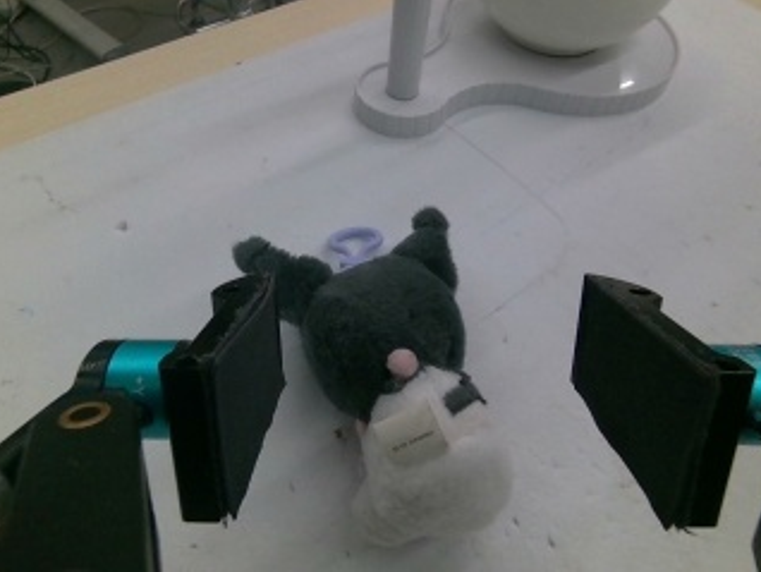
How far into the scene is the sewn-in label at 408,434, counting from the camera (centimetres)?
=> I'd estimate 15 cm.
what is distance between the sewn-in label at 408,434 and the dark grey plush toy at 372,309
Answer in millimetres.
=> ~48 mm
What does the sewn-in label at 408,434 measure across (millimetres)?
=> Around 16 mm, I'd say.
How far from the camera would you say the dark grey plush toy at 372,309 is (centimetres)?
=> 18 cm or so.
